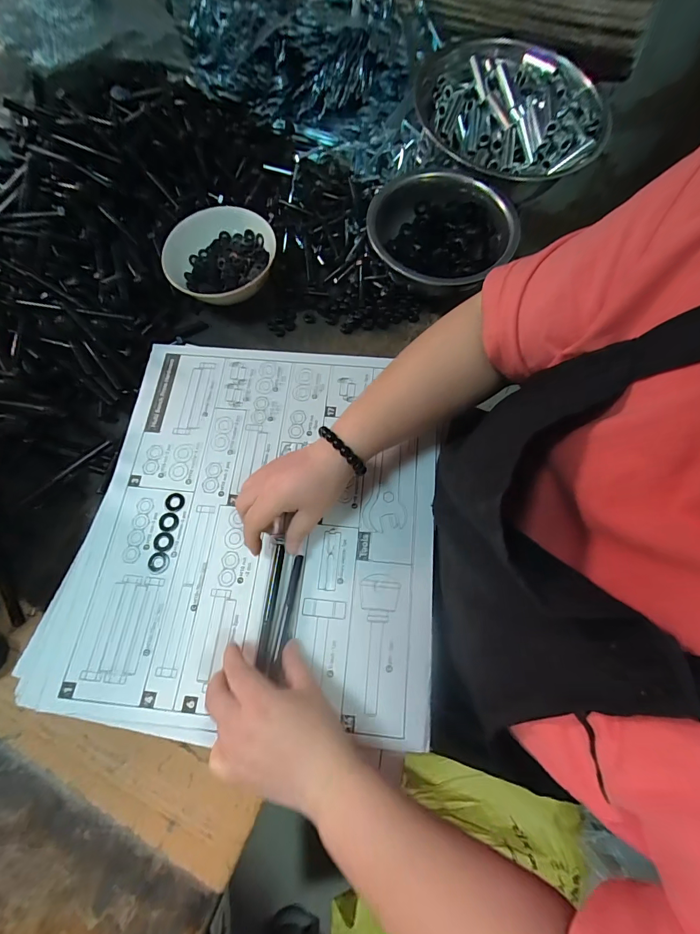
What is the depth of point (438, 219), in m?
0.443
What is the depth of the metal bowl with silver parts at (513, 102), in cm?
51.2
